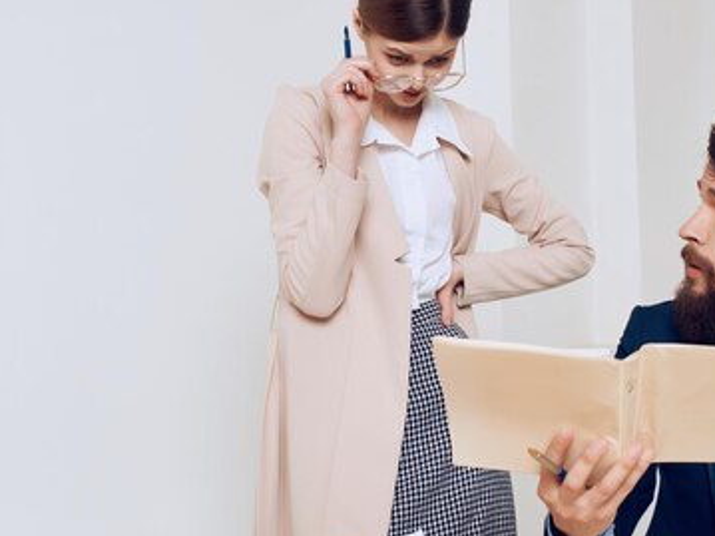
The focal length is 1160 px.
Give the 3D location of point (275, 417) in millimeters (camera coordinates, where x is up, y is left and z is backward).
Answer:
(-257, 140, -2018)

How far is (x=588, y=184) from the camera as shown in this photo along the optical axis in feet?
12.4

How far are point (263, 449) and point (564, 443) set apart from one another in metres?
0.85

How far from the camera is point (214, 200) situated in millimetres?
2893

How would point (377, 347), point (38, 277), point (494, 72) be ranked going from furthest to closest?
point (494, 72)
point (38, 277)
point (377, 347)

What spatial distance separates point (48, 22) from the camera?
252 centimetres

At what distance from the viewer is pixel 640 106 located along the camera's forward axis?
3735 mm

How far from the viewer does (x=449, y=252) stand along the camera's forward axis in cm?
218

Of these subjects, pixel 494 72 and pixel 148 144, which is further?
pixel 494 72

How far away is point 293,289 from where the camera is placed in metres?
1.97

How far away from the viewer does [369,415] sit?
1.95 metres

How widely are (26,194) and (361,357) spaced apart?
0.91m

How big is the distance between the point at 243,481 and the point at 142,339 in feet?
1.63

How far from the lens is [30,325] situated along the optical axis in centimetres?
248

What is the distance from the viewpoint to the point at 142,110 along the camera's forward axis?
2724mm

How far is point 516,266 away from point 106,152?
0.98m

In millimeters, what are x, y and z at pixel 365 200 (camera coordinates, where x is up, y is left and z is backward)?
(117, -14, -1997)

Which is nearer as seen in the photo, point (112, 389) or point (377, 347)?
point (377, 347)

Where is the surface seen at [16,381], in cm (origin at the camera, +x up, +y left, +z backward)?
(-23, 70, -246)

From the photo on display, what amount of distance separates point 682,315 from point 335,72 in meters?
0.74

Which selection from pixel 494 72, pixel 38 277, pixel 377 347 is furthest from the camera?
pixel 494 72

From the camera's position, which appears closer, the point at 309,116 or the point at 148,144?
the point at 309,116

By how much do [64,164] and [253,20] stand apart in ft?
2.36
